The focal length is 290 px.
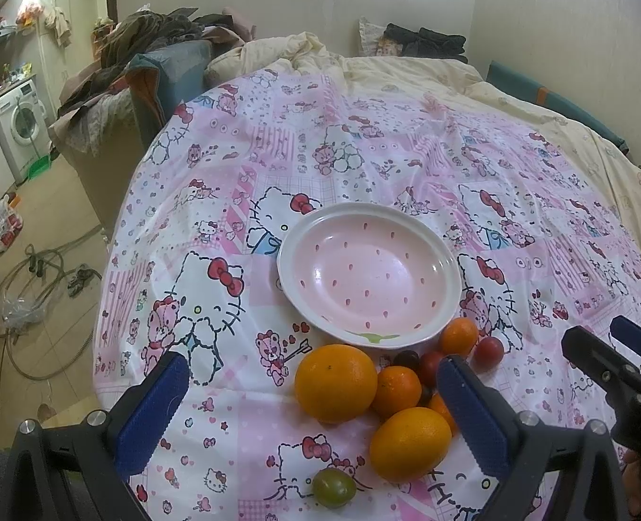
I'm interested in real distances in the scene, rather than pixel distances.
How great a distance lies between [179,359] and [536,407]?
293mm

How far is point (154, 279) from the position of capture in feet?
0.893

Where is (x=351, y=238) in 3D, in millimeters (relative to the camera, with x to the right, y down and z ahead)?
(38, -28, 358)

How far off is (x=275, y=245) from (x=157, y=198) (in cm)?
21.1

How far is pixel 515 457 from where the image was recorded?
0.049m

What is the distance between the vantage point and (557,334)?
26.0cm

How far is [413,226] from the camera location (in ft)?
1.167

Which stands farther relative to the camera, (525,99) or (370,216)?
(525,99)

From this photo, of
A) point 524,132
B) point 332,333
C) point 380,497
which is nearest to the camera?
point 380,497

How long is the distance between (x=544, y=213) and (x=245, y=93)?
624 mm

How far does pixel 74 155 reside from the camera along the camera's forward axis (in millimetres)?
566

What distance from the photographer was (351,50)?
1.331 metres

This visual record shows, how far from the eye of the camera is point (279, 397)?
21.4cm

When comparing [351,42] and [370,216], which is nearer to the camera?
[370,216]

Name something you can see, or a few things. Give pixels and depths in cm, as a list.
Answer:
- cartoon-print cloth [225, 167]: 40.5 cm
- pink plate [450, 271]: 30.7 cm

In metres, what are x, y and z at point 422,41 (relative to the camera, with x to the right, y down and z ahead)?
(0.544, -1.159, 1.157)

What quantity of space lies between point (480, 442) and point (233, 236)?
30.5 centimetres

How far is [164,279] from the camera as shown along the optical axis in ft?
0.886
